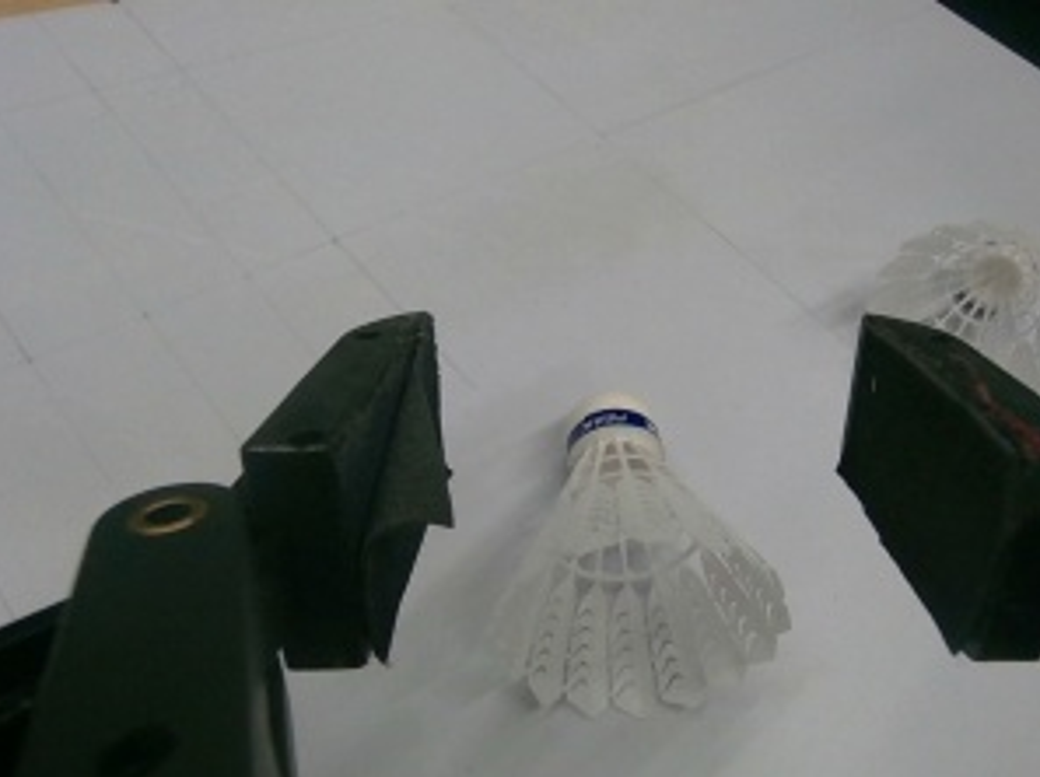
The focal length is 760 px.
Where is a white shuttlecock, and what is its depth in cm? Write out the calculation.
Pixel: (642, 614)
Opposite edges: (511, 664), (705, 508)
Size in the image = √((705 - 511)² + (664 - 508)²) = 249 px
Actual size ≈ 5.8 cm
Distance = focal length × actual size / size in the image = 760 × 5.8 / 249 = 17.7 cm
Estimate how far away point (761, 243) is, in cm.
29.1
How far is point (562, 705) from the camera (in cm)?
17.8
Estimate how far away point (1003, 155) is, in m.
0.370
